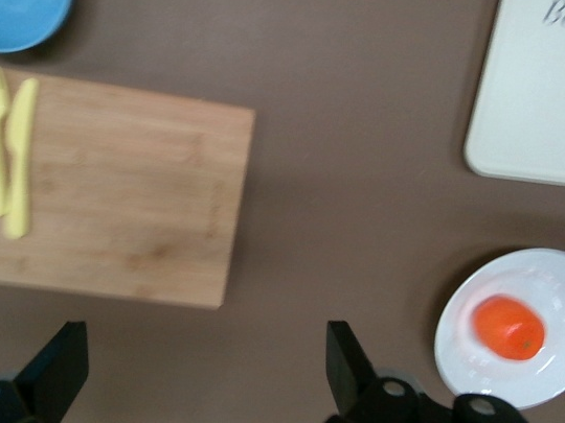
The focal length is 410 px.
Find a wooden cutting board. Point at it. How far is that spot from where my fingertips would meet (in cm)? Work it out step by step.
Where the fingertips would meet: at (208, 329), depth ≈ 16.4 cm
Wooden cutting board: at (138, 171), depth ≈ 44.1 cm
Ahead = object depth - fingertip depth = 44.1 - 16.4 = 27.7 cm
Right of the fingertips ≈ -9.3 cm
Down from the fingertips ≈ -6.8 cm
Distance = sqrt(ahead^2 + right^2 + down^2) = sqrt(27.7^2 + (-9.3)^2 + (-6.8)^2) = 30.0 cm
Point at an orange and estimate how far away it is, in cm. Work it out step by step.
Location: (505, 324)
Edges: (491, 350), (525, 304)
Size in the image = sqrt((525 - 491)^2 + (350 - 304)^2) = 57 px
Real size ≈ 6.9 cm
Distance = focal length * real size / size in the image = 410 * 6.9 / 57 = 49.6 cm
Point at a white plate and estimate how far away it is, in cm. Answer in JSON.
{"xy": [528, 276], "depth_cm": 51.5}
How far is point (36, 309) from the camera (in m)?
0.480
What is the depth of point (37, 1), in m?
0.400
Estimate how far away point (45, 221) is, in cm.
44.8
